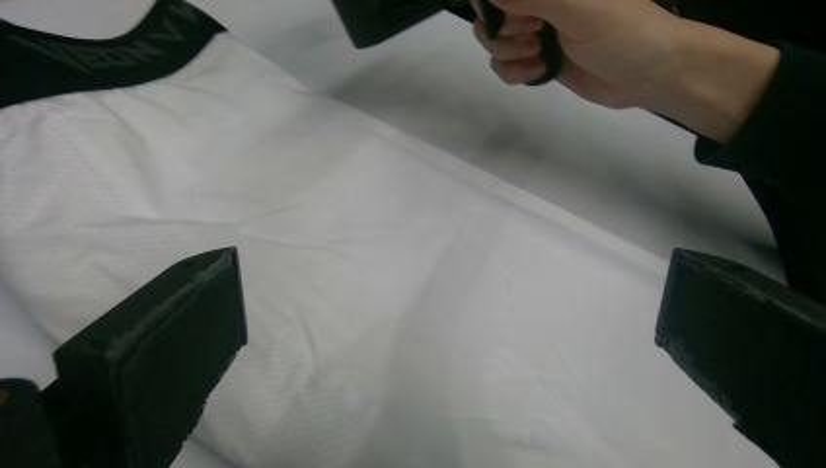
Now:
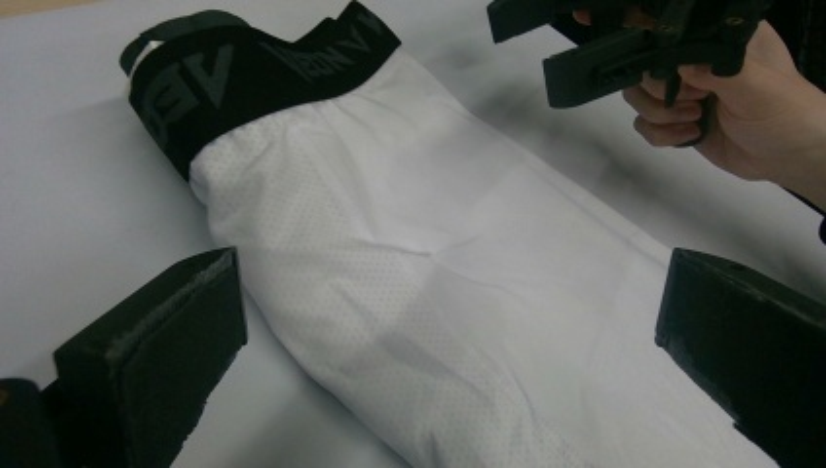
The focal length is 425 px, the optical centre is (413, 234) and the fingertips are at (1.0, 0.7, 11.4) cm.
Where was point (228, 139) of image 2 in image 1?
out of view
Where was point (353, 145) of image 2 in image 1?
[146, 129]
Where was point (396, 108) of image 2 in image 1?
[217, 92]
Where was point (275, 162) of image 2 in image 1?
[17, 150]
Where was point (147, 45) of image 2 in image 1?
out of view
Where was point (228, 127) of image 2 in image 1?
out of view
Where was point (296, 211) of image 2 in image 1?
[51, 196]
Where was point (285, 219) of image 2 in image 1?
[34, 204]
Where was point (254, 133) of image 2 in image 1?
out of view
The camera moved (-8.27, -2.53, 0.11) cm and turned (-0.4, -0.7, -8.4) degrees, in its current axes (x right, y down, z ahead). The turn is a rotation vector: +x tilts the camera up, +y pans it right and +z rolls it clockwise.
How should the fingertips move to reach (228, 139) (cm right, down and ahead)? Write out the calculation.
In image 1: out of view, so can't triangulate
Depth ≈ 14.3 cm
Right of the camera = (x − centre x) × depth / focal length = (228 − 413) × 14.3 / 425 = -6.2 cm
Down from the camera = (y − centre y) × depth / focal length = (139 − 234) × 14.3 / 425 = -3.2 cm
Offset = (right, down, depth) − fingertips = (-6.2, -3.2, 14.3) − (1.0, 0.7, 11.4) = (-7.2, -3.9, 2.9) cm
If I closed now, would that point be between the fingertips? no
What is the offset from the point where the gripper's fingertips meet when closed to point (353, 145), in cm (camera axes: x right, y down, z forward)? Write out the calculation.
In image 1: (146, 129)
Lens distortion: small
Without the rotation = (146, 129) rotated by (0.4, 0.7, 8.4) degrees = (171, 89)
Parallax in x = 171 − 353 = -182 px
Pixels from centre = 171 − 413 = -242 px
Depth = (focal length × move right − pixels from centre × move ahead) / parallax = (425 × (-8.27) − (-242) × 0.11) / (-182) = (-3514.75 − (-26.62)) / (-182) = -3488.13 / (-182) = 19.2 cm
Right of the camera = (x − centre x) × depth / focal length = (353 − 413) × 19.2 / 425 = -2.7 cm
Down from the camera = (y − centre y) × depth / focal length = (145 − 234) × 19.2 / 425 = -4.0 cm
Offset = (right, down, depth) − fingertips = (-2.7, -4.0, 19.2) − (1.0, 0.7, 11.4) = (-3.7, -4.7, 7.8) cm
If I closed now, would that point be between the fingertips? no
